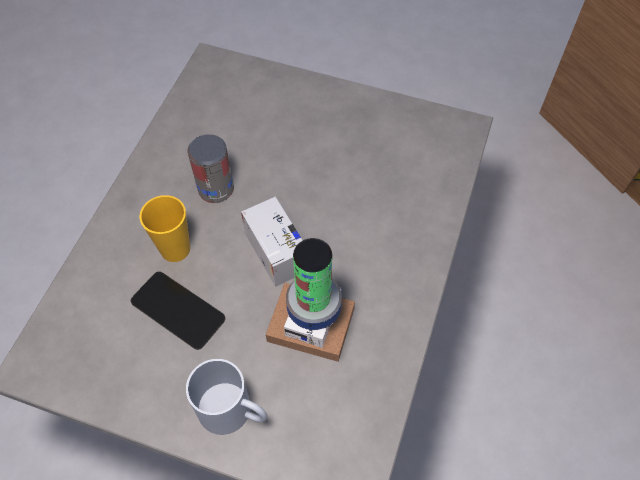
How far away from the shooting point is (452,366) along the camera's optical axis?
173.3 centimetres

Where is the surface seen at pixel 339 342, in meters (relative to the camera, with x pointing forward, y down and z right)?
(1.075, 0.161, 0.031)

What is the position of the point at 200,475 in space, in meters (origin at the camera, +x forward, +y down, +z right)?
(1.597, 0.548, -0.278)

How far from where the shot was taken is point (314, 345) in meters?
1.07

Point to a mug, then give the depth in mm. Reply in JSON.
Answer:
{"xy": [219, 395], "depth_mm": 1058}

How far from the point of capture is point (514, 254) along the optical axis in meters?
1.90

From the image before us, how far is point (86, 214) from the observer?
196.9 centimetres

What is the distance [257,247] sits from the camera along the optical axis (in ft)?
3.78

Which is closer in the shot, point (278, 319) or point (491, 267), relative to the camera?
point (278, 319)

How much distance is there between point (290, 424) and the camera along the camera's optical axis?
103.9 centimetres

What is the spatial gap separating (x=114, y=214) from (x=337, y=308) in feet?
1.54

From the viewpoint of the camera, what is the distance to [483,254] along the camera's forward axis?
189.9cm

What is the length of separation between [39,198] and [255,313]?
3.754 ft

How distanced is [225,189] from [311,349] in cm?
33.6

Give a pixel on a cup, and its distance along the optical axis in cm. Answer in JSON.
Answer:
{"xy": [164, 220], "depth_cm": 116.4}

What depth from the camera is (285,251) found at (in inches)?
43.72

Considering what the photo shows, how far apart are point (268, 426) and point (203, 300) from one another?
0.24 meters

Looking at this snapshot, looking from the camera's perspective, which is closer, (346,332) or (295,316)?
(295,316)

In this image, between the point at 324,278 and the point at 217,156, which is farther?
the point at 217,156
